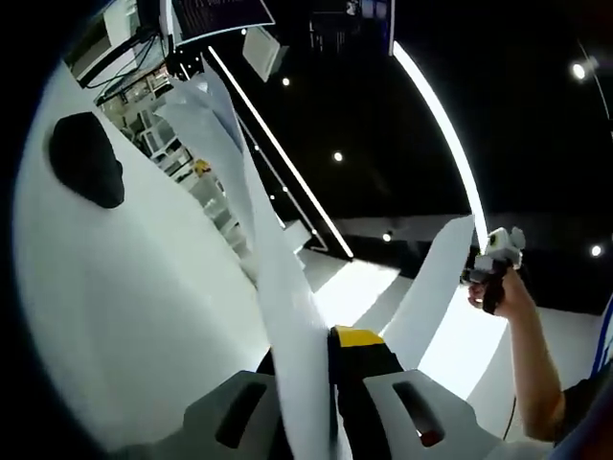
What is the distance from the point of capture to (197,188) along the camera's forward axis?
1.031 m

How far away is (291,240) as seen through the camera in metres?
6.057

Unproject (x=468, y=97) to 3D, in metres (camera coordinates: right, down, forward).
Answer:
(1.375, -1.272, 1.229)

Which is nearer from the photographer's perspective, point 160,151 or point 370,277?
point 160,151

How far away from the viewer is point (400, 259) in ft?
12.366

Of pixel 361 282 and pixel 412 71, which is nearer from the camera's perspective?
pixel 412 71

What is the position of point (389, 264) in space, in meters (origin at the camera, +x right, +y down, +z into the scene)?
(1.399, 0.741, 4.182)

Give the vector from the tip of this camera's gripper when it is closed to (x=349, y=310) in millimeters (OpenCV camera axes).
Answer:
(475, 1499, 3551)

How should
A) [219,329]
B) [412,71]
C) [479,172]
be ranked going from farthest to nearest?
[479,172] > [412,71] > [219,329]

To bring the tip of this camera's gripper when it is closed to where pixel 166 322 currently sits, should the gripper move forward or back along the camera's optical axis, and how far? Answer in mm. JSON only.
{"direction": "back", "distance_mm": 27}

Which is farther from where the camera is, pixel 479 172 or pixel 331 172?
pixel 331 172

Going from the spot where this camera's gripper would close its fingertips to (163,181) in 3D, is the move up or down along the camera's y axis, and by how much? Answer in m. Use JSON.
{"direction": "up", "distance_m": 0.168}

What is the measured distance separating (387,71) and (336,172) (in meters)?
2.085

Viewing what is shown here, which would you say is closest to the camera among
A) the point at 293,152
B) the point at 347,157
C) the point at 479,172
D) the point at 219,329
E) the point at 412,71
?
the point at 219,329

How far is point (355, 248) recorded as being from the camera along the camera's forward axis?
16.336 feet

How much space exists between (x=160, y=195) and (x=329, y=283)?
190.15 inches

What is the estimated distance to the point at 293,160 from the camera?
4.286m

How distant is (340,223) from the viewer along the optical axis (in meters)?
4.540

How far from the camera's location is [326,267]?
5647mm

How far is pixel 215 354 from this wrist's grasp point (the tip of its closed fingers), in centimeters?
10.3

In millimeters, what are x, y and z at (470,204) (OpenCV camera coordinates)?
(1423, -254, 1583)

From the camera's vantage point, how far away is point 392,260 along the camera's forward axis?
400.9 centimetres

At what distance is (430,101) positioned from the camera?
126.6 centimetres

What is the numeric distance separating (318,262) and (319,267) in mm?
364

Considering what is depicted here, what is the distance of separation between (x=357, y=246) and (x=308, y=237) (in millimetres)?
1974

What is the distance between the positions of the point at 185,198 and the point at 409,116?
2291mm

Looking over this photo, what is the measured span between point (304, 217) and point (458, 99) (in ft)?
16.460
